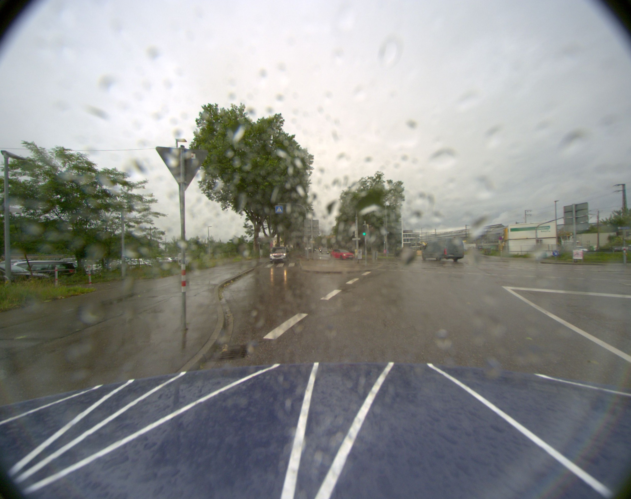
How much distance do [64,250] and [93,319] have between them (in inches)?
429

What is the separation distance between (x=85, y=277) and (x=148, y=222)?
4.67m

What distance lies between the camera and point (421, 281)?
9.84m

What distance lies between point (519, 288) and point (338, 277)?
24.1ft

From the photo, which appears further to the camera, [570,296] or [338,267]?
[338,267]

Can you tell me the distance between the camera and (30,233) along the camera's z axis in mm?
10936

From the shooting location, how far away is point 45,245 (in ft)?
33.4

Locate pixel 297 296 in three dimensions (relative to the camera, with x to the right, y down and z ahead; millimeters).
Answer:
(-680, 1543, 7651)

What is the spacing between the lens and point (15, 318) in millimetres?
5323

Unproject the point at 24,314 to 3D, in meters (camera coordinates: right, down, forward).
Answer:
(-7.30, 1.56, 5.53)

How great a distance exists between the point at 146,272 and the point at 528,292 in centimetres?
1888

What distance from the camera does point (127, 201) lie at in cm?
1156

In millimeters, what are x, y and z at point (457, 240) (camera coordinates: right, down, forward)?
(14281, -1138, 22517)

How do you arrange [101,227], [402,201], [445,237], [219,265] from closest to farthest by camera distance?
[101,227] → [219,265] → [445,237] → [402,201]

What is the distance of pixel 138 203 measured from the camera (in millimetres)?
12581

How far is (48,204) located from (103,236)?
2.41 meters

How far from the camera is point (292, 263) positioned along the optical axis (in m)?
22.7

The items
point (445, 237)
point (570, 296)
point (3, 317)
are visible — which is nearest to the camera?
point (3, 317)

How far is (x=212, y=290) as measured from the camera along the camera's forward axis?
861 centimetres

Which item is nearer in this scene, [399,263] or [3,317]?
[3,317]

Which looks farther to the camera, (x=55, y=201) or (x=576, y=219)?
(x=576, y=219)

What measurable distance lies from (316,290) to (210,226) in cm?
2673

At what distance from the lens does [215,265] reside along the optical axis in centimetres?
2118
